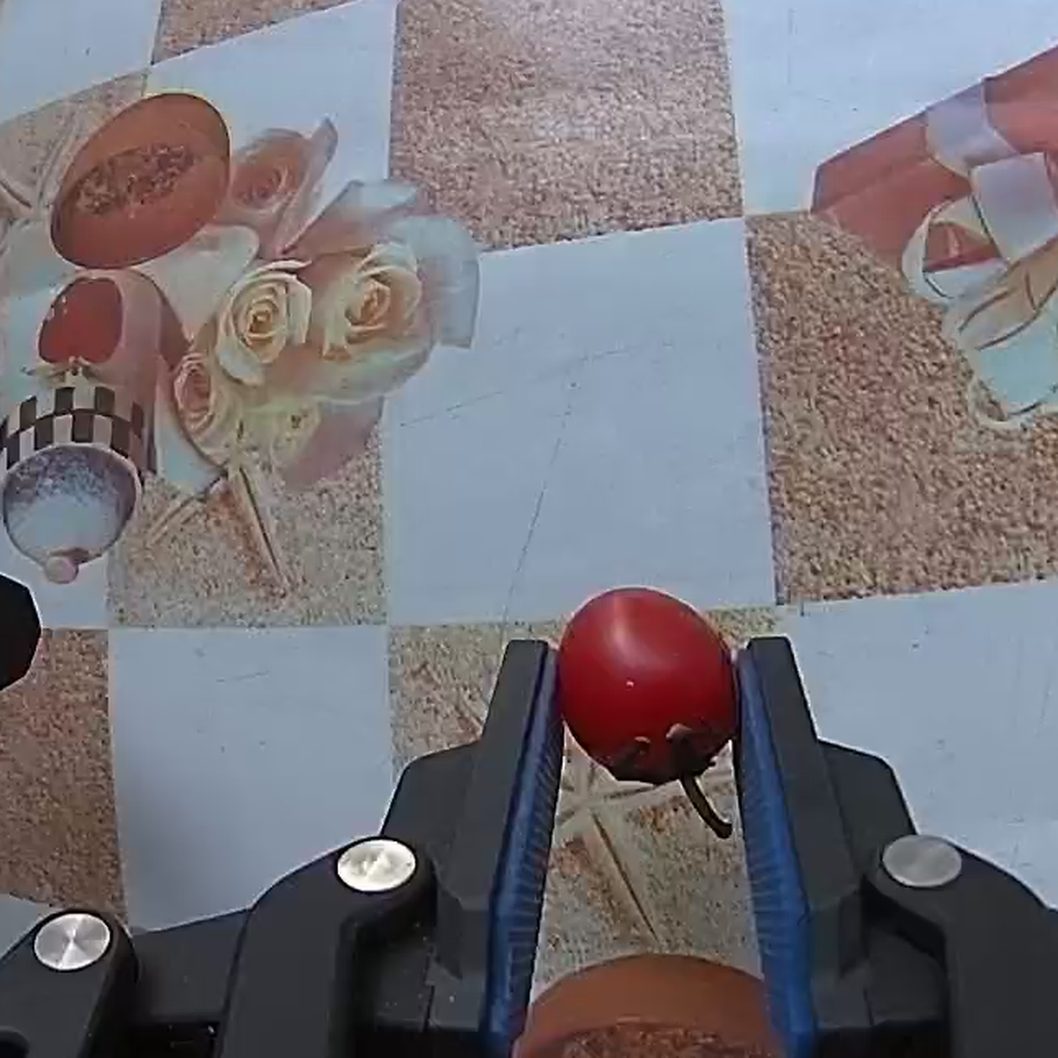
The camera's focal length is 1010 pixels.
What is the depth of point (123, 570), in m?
0.182
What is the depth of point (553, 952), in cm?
15.0
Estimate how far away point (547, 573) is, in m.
0.162
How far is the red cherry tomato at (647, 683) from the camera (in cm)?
11.8
